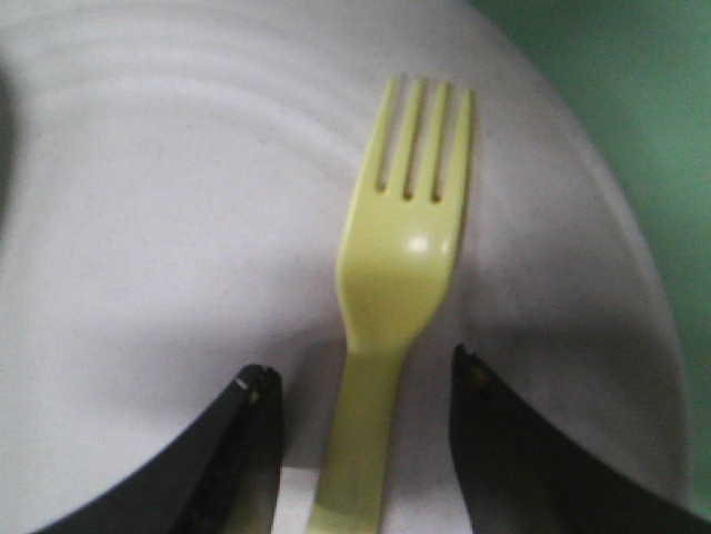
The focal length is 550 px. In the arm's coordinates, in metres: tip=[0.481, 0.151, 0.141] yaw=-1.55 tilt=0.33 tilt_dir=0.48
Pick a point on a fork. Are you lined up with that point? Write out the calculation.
Fork: at (389, 310)
Spot straight below the gripper: (368, 398)
Error right in the picture ≈ 0.005 m
Error up in the picture ≈ 0.020 m
Picture right, in the arm's axes = (cos(yaw), sin(yaw)) = (cos(-1.55), sin(-1.55)) = (0.021, -1.000)
Picture up, in the arm's axes = (-sin(yaw), cos(yaw)) = (1.000, 0.021)
Move = error right × picture right + error up × picture up = 0.005 × (0.021, -1.000) + 0.020 × (1.000, 0.021) = (0.020, -0.005) m
New position = tip + move = (0.481, 0.151) + (0.020, -0.005) = (0.501, 0.146) m
Length of the move = √(0.020² + (-0.005)²) = 0.021 m
Lined up (within 0.02 m)? 0.021 ≥ 0.02, so no
